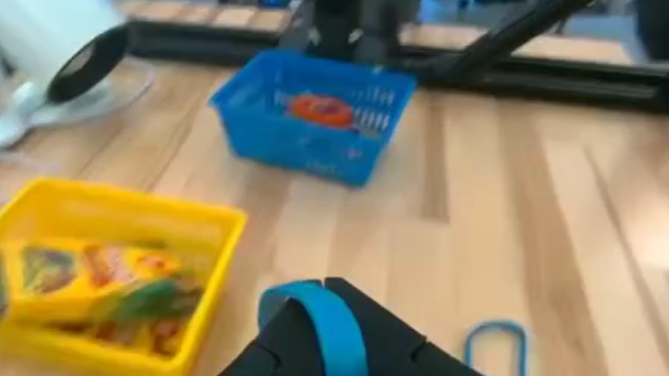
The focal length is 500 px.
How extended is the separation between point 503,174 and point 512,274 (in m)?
0.120

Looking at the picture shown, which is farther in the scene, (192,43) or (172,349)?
(192,43)

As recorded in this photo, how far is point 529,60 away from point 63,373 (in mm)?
552

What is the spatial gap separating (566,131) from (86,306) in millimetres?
467

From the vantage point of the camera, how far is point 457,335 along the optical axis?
0.317 metres

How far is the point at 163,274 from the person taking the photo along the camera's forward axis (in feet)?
0.890

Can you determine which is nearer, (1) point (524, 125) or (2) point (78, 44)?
(2) point (78, 44)

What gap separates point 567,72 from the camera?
57.9 cm

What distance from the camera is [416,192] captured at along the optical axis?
426mm

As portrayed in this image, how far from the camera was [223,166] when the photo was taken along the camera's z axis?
1.426 ft

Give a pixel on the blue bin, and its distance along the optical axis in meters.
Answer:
[316,142], 0.402 meters

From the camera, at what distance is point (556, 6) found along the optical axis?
19.67 inches

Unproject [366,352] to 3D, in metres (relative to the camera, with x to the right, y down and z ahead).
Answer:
(0.005, 0.024, 0.072)

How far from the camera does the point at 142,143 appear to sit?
453 millimetres

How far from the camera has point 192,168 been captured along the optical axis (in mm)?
429

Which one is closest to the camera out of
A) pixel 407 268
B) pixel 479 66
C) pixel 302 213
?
pixel 407 268

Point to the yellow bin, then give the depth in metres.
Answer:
[157, 363], 0.220 metres

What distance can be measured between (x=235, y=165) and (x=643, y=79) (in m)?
0.450

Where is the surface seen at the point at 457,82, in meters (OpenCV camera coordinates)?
(0.132, -0.114, 0.561)
